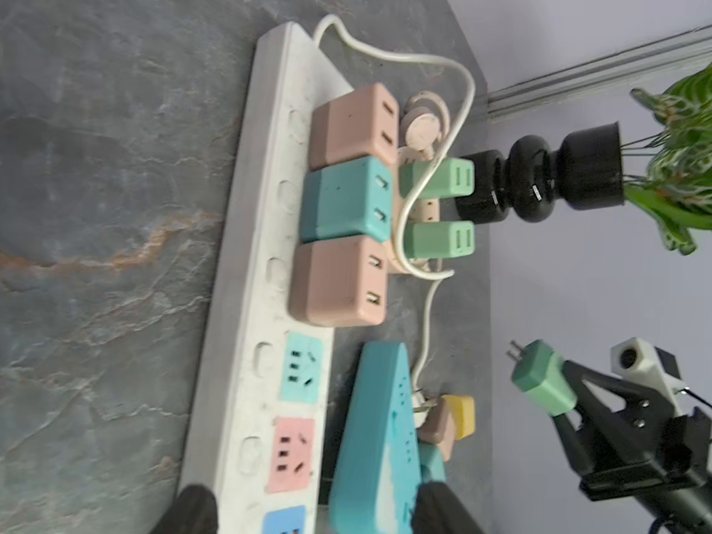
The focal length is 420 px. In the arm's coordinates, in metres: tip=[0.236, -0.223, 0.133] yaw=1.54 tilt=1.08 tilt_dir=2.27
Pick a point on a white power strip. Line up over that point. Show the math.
White power strip: at (263, 379)
Going straight down, the gripper lands at: (63, 437)
Offset right in the picture ≈ 0.078 m
Offset up in the picture ≈ 0.016 m
Picture right, in the arm's axes = (cos(yaw), sin(yaw)) = (cos(1.54), sin(1.54)) = (0.031, 1.000)
Picture up, in the arm's axes = (-sin(yaw), cos(yaw)) = (-1.000, 0.031)
Move = offset right × picture right + offset up × picture up = 0.078 × (0.031, 1.000) + 0.016 × (-1.000, 0.031) = (-0.014, 0.078) m
Goal = tip + move = (0.236, -0.223) + (-0.014, 0.078) = (0.222, -0.145) m
Length of the move = √((-0.014)² + 0.078²) = 0.079 m
Already lined up (within 0.02 m)? 0.079 ≥ 0.02, so no
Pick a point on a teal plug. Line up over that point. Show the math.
Teal plug: at (539, 379)
Going straight down, the gripper lands at: (63, 437)
Offset right in the picture ≈ 0.324 m
Offset up in the picture ≈ 0.003 m
Picture right, in the arm's axes = (cos(yaw), sin(yaw)) = (cos(1.54), sin(1.54)) = (0.031, 1.000)
Picture up, in the arm's axes = (-sin(yaw), cos(yaw)) = (-1.000, 0.031)
Move = offset right × picture right + offset up × picture up = 0.324 × (0.031, 1.000) + 0.003 × (-1.000, 0.031) = (0.007, 0.324) m
Goal = tip + move = (0.236, -0.223) + (0.007, 0.324) = (0.243, 0.101) m
Length of the move = √(0.007² + 0.324²) = 0.324 m
Already lined up (within 0.02 m)? 0.324 ≥ 0.02, so no
